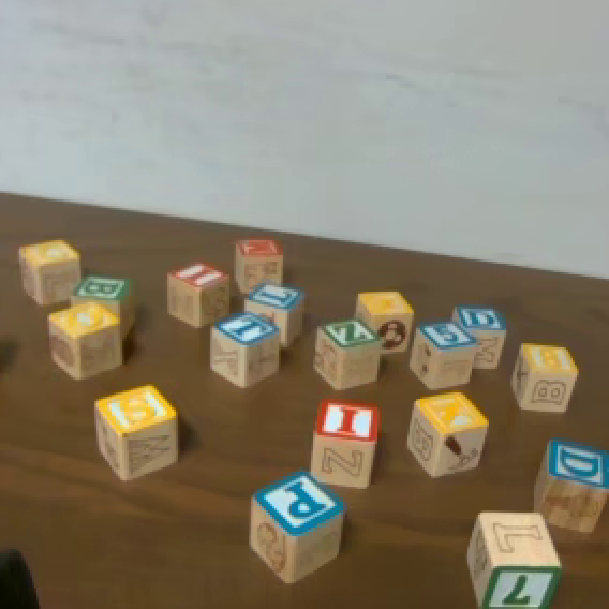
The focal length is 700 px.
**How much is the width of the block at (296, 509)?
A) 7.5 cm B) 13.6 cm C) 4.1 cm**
C

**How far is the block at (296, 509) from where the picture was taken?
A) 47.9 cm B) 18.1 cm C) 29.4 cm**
C

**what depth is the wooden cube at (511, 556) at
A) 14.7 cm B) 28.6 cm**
B

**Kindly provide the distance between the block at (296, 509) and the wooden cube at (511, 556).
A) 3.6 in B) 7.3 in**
A

